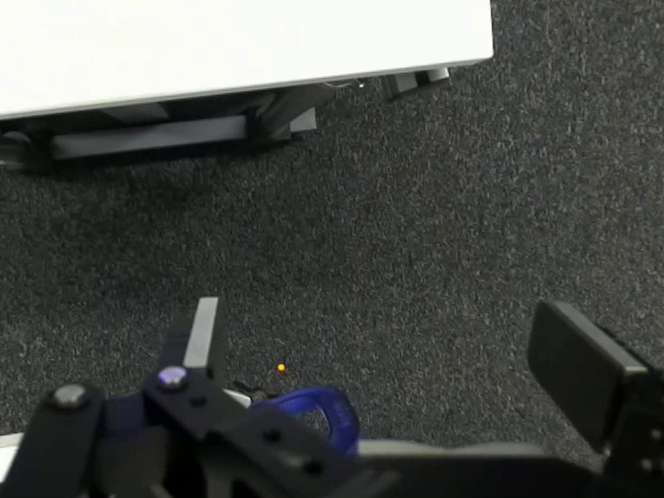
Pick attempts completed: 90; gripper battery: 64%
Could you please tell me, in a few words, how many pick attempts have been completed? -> 90 pick attempts
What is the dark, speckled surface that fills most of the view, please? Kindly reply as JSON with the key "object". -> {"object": "carpeted floor"}
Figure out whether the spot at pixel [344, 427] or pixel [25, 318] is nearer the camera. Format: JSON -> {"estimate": "spot at pixel [344, 427]"}
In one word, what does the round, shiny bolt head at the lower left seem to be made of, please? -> Metal
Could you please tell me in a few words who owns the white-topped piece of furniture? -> The photo can't show that.
